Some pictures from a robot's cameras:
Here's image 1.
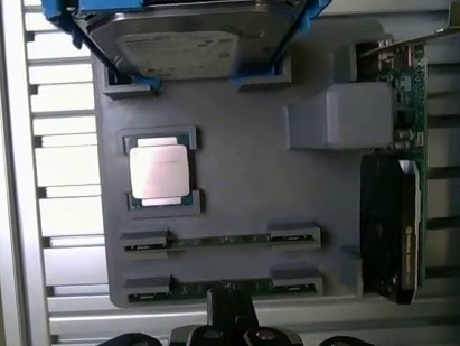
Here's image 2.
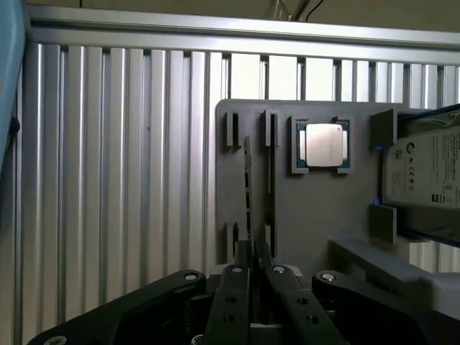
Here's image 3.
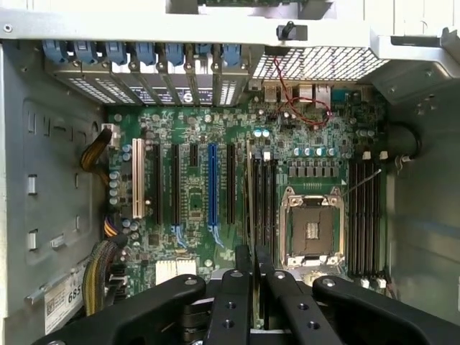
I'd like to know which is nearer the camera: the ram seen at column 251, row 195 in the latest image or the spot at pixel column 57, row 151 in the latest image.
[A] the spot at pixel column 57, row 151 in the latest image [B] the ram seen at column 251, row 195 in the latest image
A
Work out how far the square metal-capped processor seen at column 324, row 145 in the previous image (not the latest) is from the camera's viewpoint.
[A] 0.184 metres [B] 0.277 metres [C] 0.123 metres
B
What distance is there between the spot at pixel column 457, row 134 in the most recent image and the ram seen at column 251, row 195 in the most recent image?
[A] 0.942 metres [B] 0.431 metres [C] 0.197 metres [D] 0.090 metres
C
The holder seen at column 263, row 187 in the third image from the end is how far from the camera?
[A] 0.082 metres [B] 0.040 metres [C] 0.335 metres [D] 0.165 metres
C
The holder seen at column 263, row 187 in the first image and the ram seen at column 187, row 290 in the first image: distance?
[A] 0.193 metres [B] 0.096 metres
B
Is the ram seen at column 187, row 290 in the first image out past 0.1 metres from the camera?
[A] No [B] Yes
B
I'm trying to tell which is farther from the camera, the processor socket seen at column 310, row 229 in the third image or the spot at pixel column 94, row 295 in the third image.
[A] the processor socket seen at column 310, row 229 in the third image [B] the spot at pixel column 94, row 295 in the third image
A
